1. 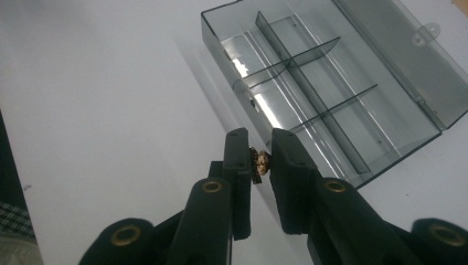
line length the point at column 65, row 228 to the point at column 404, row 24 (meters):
0.399
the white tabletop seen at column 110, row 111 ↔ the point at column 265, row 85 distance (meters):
0.143
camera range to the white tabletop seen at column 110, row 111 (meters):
0.210
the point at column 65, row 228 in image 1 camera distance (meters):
0.176
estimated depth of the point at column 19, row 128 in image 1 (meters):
0.196
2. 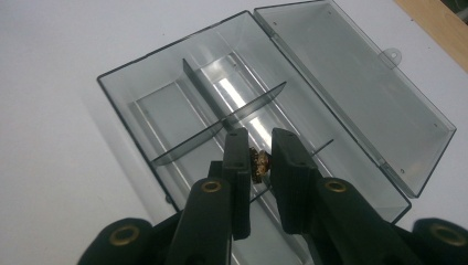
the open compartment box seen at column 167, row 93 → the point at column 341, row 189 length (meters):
0.168
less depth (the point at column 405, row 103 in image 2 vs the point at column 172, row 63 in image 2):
point at column 172, row 63 in image 2
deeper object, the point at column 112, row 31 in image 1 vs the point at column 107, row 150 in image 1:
point at column 112, row 31 in image 1
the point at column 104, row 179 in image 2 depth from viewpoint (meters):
0.176
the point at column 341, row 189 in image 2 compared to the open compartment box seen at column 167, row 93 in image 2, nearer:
point at column 341, row 189 in image 2
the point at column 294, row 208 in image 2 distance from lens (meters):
0.076
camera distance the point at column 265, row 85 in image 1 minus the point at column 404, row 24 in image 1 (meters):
-0.050
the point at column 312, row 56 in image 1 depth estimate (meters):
0.240
